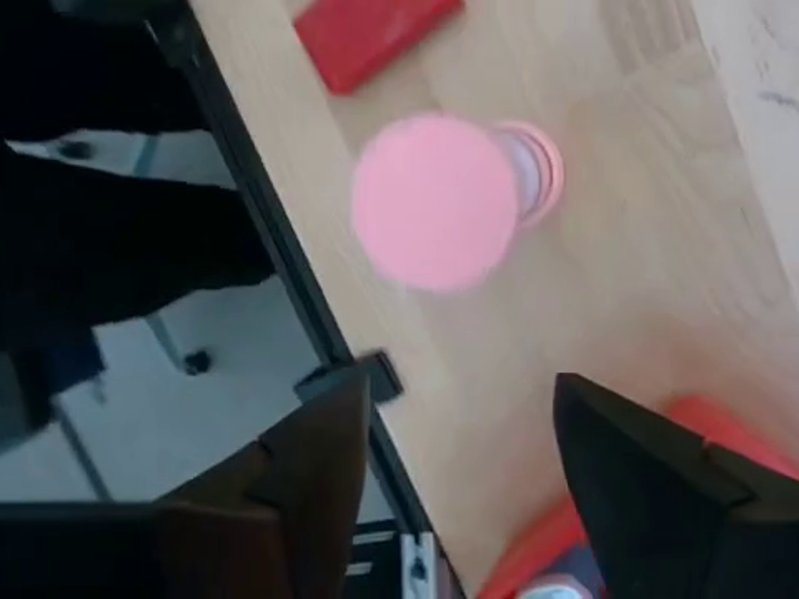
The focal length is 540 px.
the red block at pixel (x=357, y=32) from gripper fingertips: 160 mm.
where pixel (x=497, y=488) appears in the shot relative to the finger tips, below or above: Below.
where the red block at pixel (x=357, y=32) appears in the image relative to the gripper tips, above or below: Above.
